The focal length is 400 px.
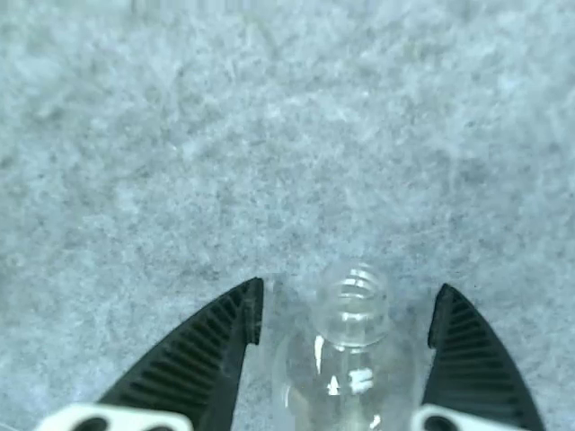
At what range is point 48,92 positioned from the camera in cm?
10.3

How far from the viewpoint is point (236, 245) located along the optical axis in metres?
0.119

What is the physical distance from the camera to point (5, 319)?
0.133 m

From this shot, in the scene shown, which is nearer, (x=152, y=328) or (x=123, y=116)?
(x=123, y=116)

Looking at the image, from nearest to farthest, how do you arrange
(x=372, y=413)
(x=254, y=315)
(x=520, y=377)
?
(x=520, y=377), (x=254, y=315), (x=372, y=413)

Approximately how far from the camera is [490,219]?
0.373 ft

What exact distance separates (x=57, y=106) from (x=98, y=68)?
0.050 feet

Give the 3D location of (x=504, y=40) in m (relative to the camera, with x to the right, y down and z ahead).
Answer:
(0.048, -0.041, 0.095)

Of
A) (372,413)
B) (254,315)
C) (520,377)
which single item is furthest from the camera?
(372,413)

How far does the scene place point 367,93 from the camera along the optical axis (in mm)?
101

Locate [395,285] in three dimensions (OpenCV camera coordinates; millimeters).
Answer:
(30, 21, 123)

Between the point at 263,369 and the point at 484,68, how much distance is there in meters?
0.111

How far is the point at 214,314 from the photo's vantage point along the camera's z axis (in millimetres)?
104

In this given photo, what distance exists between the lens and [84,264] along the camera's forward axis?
123mm

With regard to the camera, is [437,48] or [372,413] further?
[372,413]

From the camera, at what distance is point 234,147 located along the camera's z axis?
0.352 feet

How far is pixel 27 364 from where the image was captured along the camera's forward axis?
5.56 inches

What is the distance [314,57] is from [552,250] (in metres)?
0.087

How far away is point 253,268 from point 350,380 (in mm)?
47

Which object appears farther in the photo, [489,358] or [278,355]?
[278,355]

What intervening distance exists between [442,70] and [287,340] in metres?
0.090

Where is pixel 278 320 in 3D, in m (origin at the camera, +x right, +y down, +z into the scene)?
(-0.006, 0.033, 0.129)
